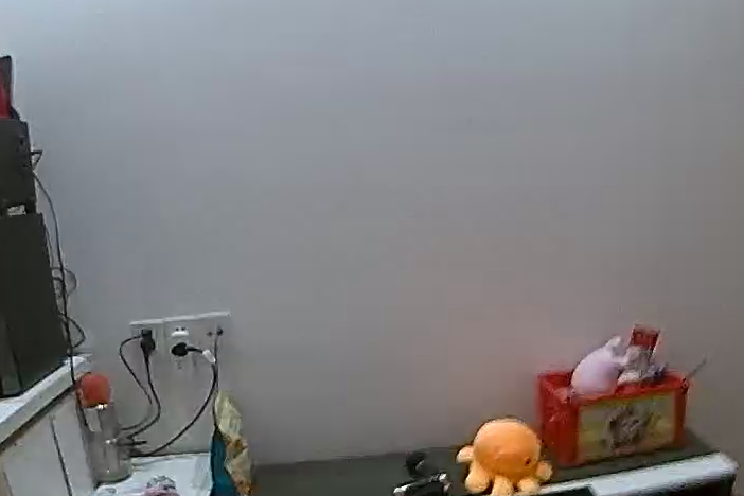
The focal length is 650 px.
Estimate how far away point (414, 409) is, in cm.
158.7
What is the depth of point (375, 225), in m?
1.493
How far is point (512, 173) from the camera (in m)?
1.470
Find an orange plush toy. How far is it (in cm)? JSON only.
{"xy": [502, 458], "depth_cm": 130.0}
